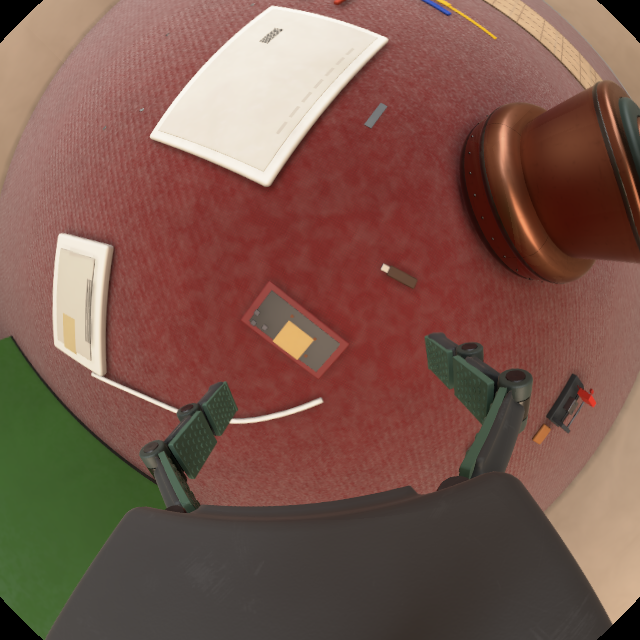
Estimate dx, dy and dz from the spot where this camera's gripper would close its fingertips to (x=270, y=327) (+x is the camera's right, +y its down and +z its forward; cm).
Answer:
(-12.9, -1.9, 46.8)

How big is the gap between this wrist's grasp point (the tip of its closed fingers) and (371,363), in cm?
52.3

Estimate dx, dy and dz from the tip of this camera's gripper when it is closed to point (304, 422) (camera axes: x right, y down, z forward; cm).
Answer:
(-5.0, 26.3, 54.2)

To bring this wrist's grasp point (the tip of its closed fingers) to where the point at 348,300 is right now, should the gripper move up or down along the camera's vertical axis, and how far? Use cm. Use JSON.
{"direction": "up", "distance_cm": 8.7}

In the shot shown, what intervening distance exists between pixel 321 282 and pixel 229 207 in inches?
12.15

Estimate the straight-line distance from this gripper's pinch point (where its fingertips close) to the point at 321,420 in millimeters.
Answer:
597

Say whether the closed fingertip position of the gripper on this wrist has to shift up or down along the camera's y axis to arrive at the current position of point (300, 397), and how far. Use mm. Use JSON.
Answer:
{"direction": "down", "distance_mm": 178}

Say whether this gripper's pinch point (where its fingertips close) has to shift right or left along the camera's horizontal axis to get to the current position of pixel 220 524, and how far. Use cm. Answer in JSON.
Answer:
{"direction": "left", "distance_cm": 2.4}

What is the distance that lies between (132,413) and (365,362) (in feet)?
2.79

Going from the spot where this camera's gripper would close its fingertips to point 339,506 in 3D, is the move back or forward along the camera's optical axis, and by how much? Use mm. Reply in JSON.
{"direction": "back", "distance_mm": 123}

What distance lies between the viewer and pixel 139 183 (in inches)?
21.90

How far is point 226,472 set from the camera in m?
0.76

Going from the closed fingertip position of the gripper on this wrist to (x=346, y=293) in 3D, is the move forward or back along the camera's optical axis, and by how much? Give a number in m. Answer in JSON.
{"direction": "forward", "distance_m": 0.461}

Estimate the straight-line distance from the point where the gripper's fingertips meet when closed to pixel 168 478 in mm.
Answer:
114

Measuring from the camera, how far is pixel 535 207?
375 mm

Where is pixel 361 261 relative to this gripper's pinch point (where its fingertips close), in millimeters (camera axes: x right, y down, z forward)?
(98, -182, 444)

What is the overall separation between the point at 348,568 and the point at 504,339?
84.8cm

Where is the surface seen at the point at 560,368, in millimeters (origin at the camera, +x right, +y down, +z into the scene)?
(950, 192, 676)

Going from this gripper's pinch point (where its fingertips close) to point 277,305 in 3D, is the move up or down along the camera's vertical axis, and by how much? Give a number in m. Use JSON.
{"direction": "up", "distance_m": 0.074}

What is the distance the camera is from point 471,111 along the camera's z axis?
49.8cm
